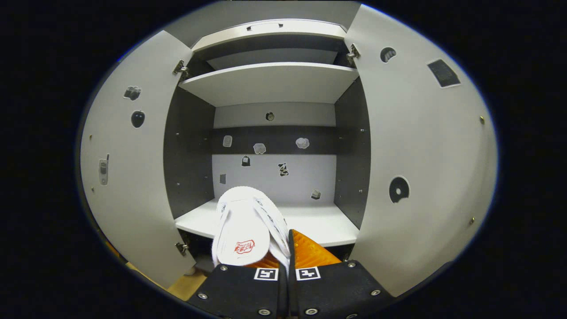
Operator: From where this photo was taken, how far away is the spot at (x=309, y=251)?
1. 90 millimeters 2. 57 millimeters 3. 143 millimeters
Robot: 1
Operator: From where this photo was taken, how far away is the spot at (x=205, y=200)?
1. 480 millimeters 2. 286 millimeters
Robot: 1
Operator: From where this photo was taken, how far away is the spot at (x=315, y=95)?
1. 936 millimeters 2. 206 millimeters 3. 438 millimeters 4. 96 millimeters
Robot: 3
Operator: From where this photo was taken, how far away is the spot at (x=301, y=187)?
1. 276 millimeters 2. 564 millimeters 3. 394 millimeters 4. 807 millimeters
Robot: 2
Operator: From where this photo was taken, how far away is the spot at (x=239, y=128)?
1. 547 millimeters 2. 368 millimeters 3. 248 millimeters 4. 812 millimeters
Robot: 1
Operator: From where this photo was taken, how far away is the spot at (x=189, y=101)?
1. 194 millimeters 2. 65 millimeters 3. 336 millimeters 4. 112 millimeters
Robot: 3
